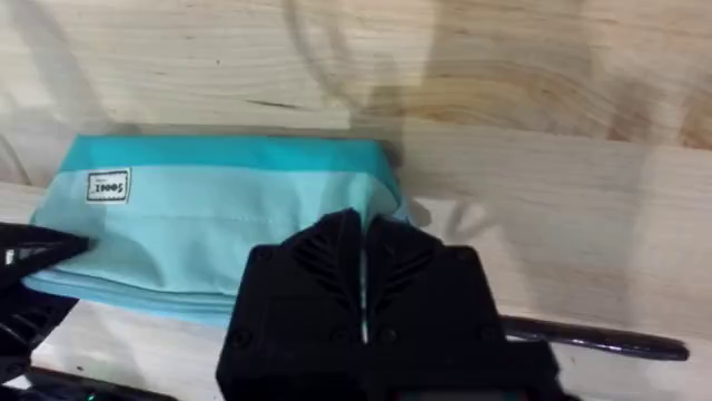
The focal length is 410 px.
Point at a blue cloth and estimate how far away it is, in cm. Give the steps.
Pixel: (179, 199)
Edge pixels: (213, 323), (219, 137)
Size in pixels = √((219 - 213)² + (323 - 137)²) = 186 px
True size ≈ 10.6 cm
Depth = focal length × true size / size in pixels = 410 × 10.6 / 186 = 23.4 cm
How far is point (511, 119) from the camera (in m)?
0.217
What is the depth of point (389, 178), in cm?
22.8
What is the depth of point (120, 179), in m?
0.241
